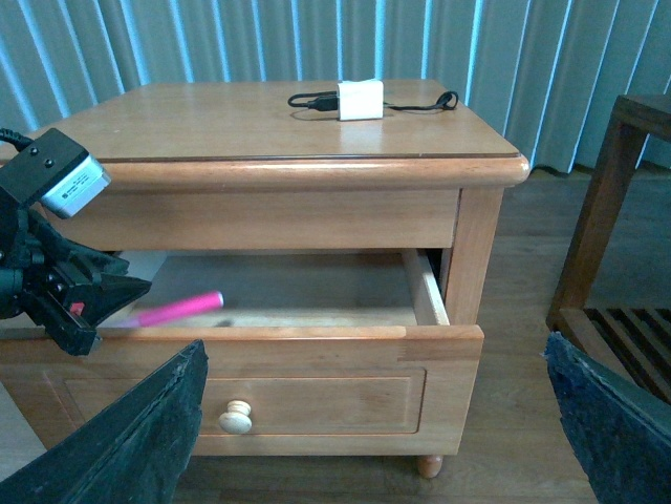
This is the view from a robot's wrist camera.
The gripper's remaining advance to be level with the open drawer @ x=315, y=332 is 16.2 centimeters.
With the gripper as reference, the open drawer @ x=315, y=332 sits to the left.
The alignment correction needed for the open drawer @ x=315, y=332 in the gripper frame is 2.4 centimeters to the left and 13.2 centimeters down.
